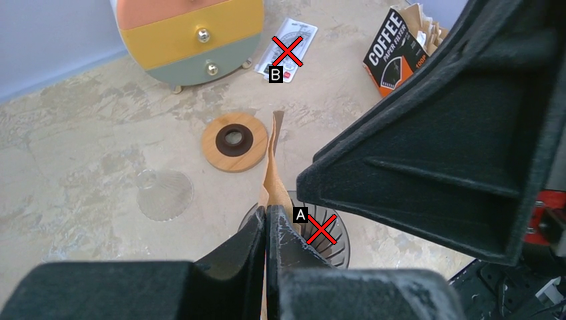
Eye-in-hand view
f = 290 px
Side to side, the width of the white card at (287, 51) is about 8.0 centimetres.
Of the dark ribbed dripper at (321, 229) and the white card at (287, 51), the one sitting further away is the white card.
